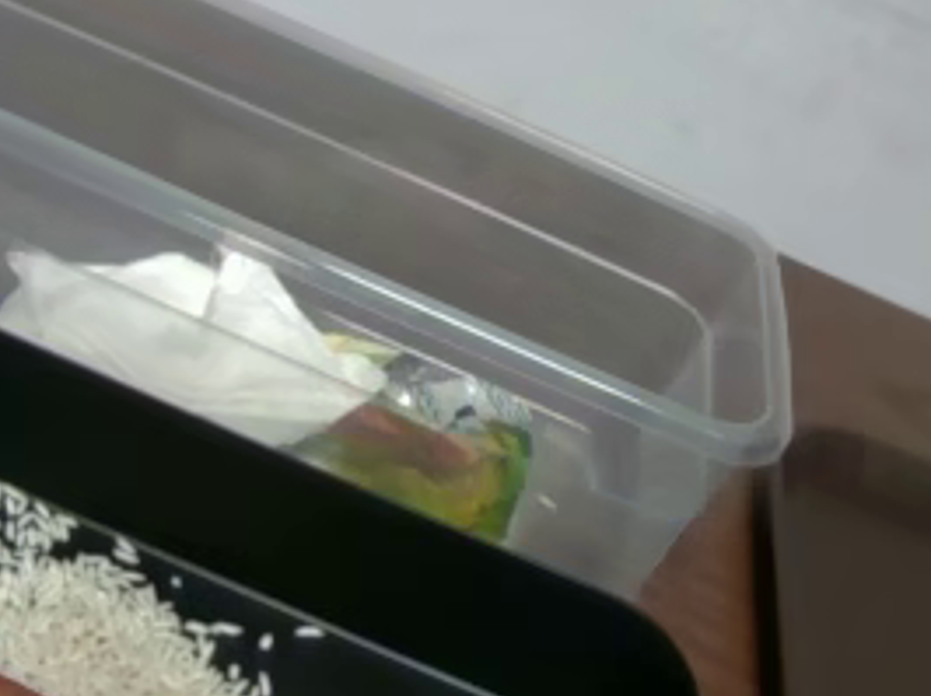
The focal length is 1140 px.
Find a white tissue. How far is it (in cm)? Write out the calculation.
Pixel: (197, 330)
Endpoints: (35, 252), (364, 400)
Apparent size = √((364 - 35)² + (400 - 252)²) = 361 px
Physical size ≈ 9.6 cm
Depth = focal length · physical size / apparent size = 1140 · 9.6 / 361 = 30.3 cm
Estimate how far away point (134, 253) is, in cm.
29.4
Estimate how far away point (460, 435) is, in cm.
30.9
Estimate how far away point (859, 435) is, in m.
0.47
